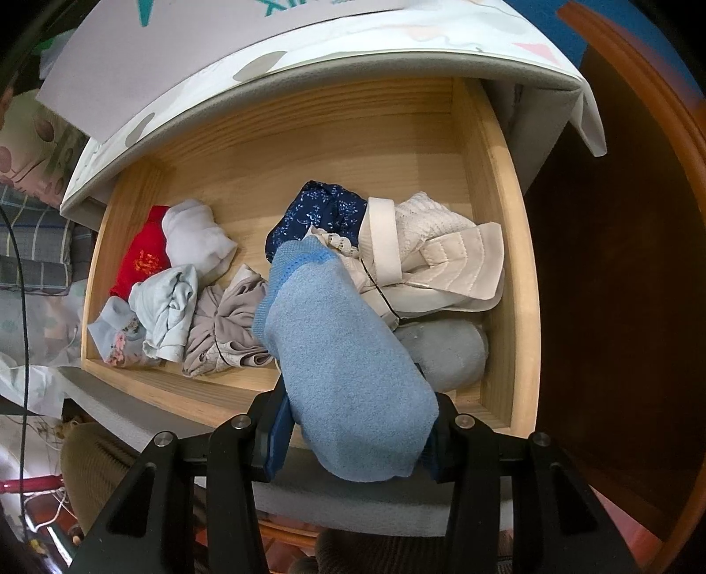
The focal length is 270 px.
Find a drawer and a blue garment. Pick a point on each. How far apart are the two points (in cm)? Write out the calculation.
Drawer: pixel (396, 138), depth: about 22.1 cm
Blue garment: pixel (366, 411), depth: about 8.4 cm
Difference in the image plane: about 19.4 cm
Depth difference = 22.1 - 8.4 = 13.7 cm
Straight-line distance = sqrt(difference in the image plane^2 + depth difference^2) = sqrt(19.4^2 + 13.7^2) = 23.7 cm
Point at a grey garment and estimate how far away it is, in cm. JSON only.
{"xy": [440, 357], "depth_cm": 14.1}
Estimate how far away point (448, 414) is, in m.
0.08
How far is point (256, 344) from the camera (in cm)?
18.1
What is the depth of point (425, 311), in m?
0.14
